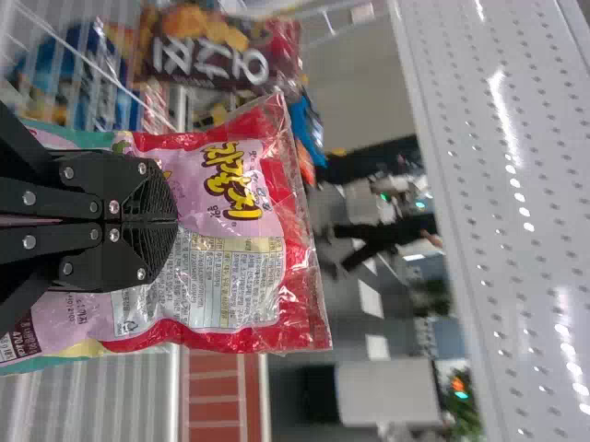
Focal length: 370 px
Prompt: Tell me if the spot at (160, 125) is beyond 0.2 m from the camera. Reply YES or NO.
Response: YES

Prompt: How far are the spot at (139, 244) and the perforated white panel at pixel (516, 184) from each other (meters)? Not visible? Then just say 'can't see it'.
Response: 0.361

